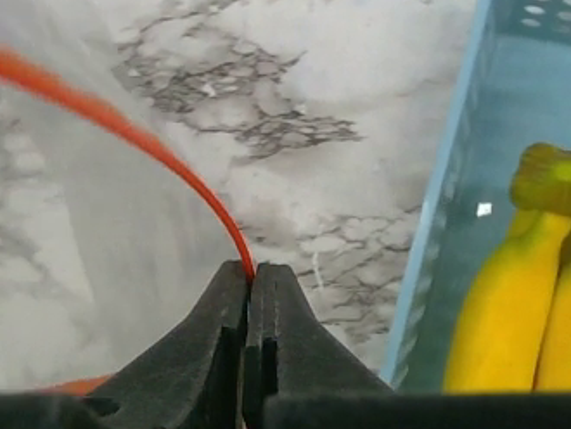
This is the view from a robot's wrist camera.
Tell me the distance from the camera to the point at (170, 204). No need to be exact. Roughly 390 mm
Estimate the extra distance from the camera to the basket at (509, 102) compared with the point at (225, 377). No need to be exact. Roughly 261 mm
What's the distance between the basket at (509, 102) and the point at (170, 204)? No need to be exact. Roughly 193 mm
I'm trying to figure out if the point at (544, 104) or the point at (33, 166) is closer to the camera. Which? The point at (544, 104)
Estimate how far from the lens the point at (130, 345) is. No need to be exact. Roughly 392 mm
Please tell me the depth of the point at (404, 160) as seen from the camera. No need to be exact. Roughly 359 mm
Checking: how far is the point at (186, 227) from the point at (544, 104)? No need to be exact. Roughly 203 mm
